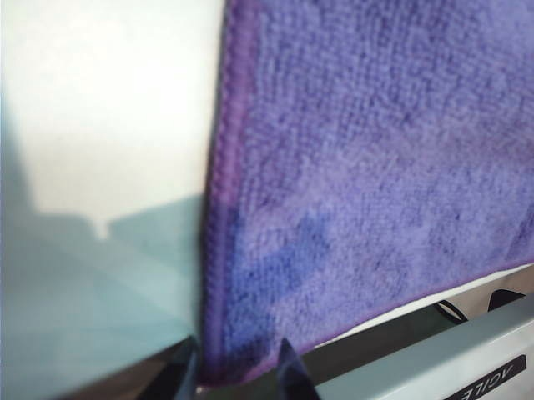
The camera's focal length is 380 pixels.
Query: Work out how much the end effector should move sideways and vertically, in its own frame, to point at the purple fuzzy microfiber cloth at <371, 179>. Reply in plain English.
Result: The in-plane displacement from the gripper axis to the purple fuzzy microfiber cloth at <371, 179> amounts to 37 mm right and 32 mm up.
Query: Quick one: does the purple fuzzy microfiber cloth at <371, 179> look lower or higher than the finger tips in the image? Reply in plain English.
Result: In the image, the purple fuzzy microfiber cloth at <371, 179> appears higher than the finger tips.
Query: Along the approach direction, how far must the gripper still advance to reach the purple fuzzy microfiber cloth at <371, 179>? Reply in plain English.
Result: Ignoring sideways offset, the purple fuzzy microfiber cloth at <371, 179> is ahead of the fingertips along the approach axis by 33 mm.
